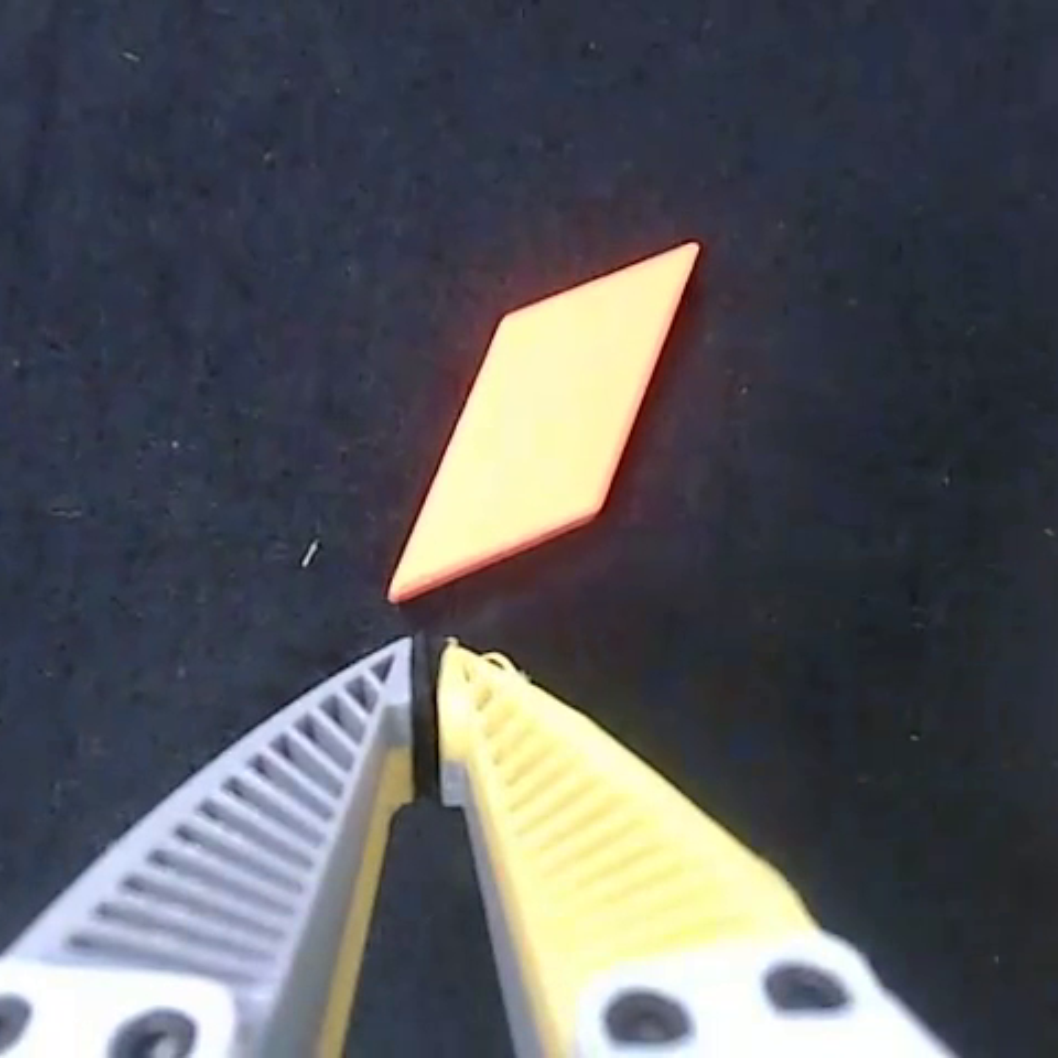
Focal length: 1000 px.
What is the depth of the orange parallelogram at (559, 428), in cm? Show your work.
Physical size ≈ 2.7 cm
Opposite edges: (470, 392), (623, 455)
Size in pixels = √((623 - 470)² + (455 - 392)²) = 165 px
Depth = focal length · physical size / size in pixels = 1000 · 2.7 / 165 = 16.4 cm
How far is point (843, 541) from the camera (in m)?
0.162
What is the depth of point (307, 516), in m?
0.161
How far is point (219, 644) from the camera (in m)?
0.156
